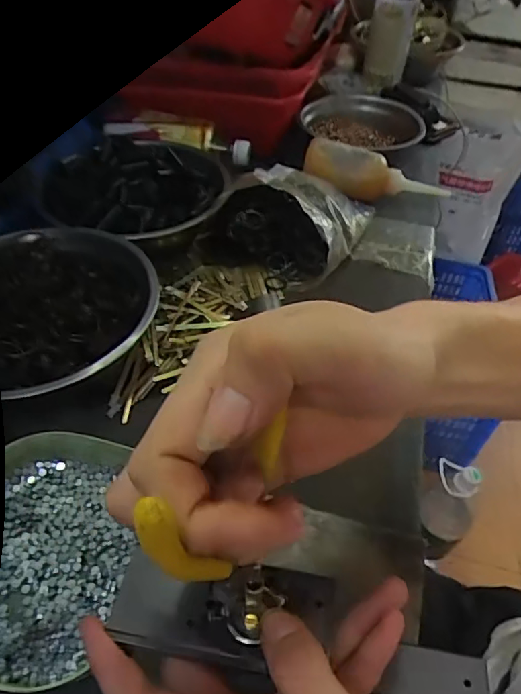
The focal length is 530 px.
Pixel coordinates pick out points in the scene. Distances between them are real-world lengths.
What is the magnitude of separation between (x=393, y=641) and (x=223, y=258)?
37.5 centimetres

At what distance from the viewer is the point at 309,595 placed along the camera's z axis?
0.869ft

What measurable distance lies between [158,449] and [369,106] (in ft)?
2.341

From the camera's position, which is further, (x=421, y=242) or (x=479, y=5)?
(x=479, y=5)

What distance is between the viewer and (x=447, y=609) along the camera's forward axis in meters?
0.492

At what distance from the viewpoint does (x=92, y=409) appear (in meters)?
0.422

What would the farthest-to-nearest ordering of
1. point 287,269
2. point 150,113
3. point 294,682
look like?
point 150,113 → point 287,269 → point 294,682

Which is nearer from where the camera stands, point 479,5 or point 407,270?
point 407,270

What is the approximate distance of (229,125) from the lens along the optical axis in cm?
68.3

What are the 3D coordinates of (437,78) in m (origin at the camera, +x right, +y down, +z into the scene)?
(0.325, -0.493, 0.976)

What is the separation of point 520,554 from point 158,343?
934mm

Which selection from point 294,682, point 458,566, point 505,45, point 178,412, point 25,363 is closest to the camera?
point 178,412

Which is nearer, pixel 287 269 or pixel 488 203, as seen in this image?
pixel 287 269

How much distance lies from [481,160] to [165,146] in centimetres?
86.5

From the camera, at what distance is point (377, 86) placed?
81.0 cm

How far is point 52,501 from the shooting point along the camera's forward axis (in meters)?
0.362

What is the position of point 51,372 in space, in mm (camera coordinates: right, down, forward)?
(-154, 19, 391)

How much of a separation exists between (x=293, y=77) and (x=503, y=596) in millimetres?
608

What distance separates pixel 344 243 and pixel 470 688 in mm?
398

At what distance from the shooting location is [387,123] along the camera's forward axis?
80.3 centimetres

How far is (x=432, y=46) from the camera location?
2.933 feet

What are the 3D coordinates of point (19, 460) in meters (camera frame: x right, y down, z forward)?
(-0.168, 0.079, 0.371)

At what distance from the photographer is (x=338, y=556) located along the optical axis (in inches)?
12.95
